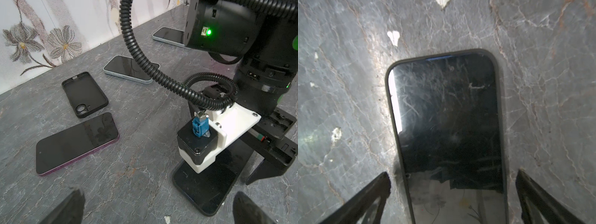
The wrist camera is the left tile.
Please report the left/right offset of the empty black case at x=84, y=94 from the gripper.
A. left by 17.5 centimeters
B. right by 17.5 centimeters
A
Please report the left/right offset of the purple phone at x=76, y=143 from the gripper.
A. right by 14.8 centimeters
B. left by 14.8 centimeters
B
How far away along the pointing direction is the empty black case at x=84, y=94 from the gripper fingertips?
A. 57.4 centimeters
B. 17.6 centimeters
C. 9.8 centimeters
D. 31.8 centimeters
D
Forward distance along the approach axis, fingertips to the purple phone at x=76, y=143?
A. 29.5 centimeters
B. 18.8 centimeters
B
